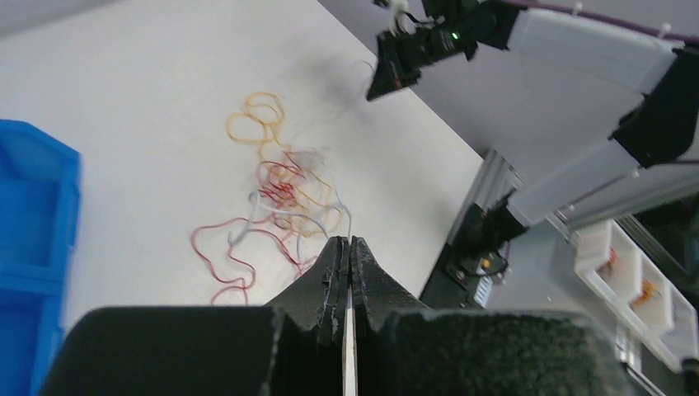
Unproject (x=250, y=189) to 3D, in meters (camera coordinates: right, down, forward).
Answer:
(-0.159, -0.018, 0.548)

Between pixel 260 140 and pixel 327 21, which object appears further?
pixel 327 21

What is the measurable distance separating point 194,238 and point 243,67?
327 mm

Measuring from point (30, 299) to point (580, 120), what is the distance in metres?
0.933

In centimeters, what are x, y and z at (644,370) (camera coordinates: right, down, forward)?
(67.5, 39.5, 82.4)

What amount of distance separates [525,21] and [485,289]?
0.473 m

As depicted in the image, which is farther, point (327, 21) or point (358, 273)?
point (327, 21)

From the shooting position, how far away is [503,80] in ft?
2.533

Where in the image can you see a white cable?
(349, 221)

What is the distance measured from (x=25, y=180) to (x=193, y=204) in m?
0.184

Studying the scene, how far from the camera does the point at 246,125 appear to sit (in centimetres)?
58.8

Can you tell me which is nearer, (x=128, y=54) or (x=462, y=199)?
(x=128, y=54)

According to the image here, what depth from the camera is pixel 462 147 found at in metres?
0.841

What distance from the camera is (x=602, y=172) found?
44.9 centimetres

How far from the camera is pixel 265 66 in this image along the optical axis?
0.657m

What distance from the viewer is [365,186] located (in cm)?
65.7

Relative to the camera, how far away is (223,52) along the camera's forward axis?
0.627m

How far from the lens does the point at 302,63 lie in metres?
0.706
